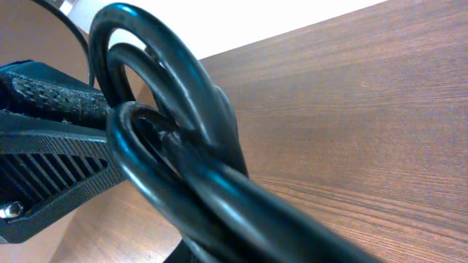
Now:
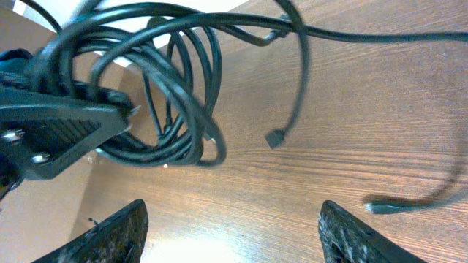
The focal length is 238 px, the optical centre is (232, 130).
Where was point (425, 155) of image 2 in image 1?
[439, 211]
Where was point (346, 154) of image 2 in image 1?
[359, 197]
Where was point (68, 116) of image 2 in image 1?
moved
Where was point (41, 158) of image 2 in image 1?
moved
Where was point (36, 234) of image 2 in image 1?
hidden
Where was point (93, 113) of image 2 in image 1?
moved
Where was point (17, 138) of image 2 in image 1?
moved
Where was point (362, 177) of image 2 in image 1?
[372, 223]
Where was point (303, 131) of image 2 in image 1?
[318, 168]
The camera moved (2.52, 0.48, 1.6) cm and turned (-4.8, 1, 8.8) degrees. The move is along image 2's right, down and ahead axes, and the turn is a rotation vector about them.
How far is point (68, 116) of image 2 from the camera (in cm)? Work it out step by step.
In image 1: it moved, so can't triangulate
Estimated depth ≈ 13.0 cm
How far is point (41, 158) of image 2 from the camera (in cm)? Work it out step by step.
In image 1: it moved, so can't triangulate
Estimated depth ≈ 14.7 cm
